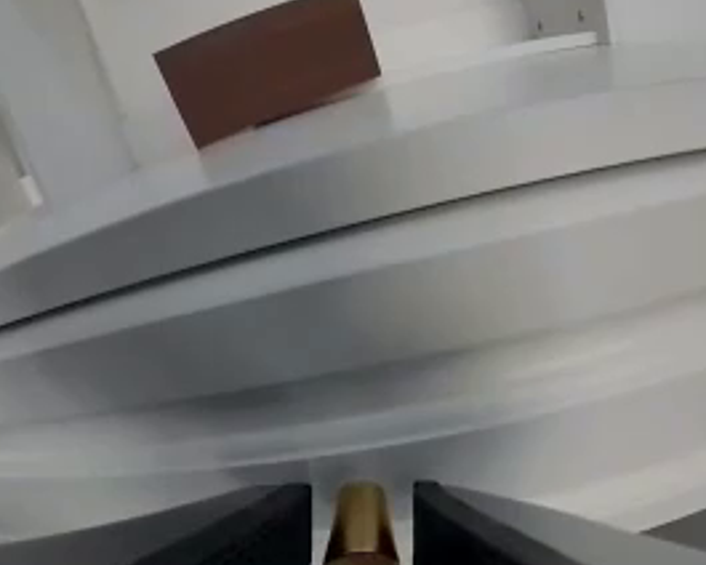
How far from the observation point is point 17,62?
39.8cm

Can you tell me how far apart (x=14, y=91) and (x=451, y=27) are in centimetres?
61.1

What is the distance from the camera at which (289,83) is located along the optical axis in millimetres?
350

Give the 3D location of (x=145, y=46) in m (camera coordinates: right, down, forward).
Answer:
(-0.339, -0.386, 0.561)

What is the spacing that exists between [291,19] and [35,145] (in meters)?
0.370

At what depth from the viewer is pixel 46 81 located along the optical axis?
44.9 centimetres

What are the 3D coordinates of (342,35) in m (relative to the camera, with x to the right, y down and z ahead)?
(-0.010, -0.230, 0.341)

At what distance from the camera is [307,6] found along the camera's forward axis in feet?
1.058

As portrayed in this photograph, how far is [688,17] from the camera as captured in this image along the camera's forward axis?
12.79 inches

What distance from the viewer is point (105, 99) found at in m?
0.571

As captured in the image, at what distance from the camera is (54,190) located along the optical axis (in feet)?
1.467

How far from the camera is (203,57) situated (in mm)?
320

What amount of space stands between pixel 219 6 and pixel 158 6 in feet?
0.345

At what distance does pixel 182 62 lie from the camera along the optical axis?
0.317 meters

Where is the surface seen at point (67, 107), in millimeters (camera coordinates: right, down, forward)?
(-414, -255, 488)
